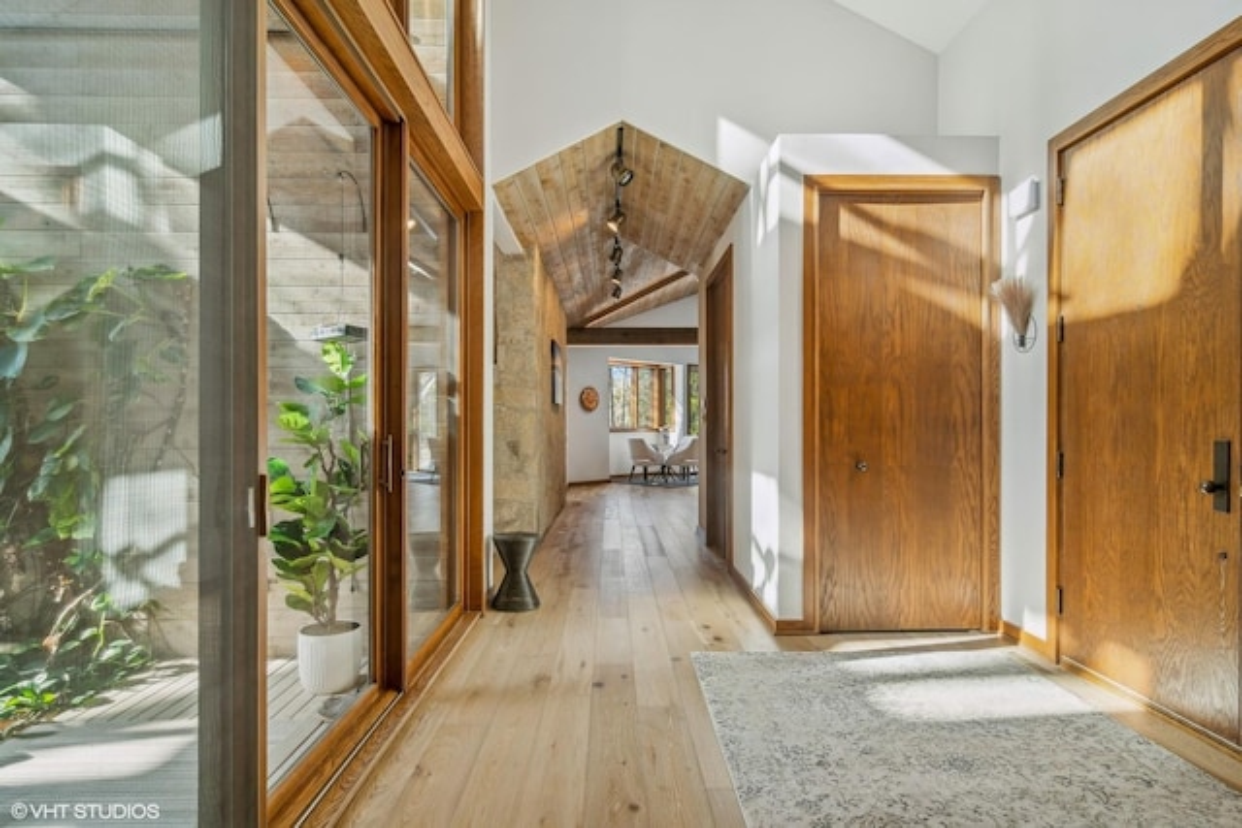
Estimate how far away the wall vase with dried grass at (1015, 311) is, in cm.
331.1
